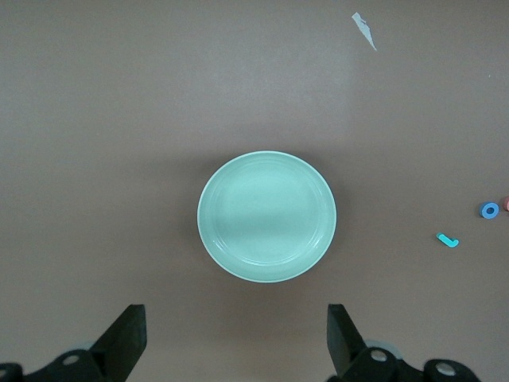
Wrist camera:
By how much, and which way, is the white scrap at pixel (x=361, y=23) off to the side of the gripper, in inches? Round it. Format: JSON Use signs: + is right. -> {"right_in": 6}
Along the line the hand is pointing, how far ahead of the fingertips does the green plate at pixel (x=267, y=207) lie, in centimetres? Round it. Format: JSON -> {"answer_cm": 30}
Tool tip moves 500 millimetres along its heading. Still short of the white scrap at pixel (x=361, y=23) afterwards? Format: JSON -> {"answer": false}
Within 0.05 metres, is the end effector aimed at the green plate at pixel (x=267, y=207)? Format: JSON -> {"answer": true}
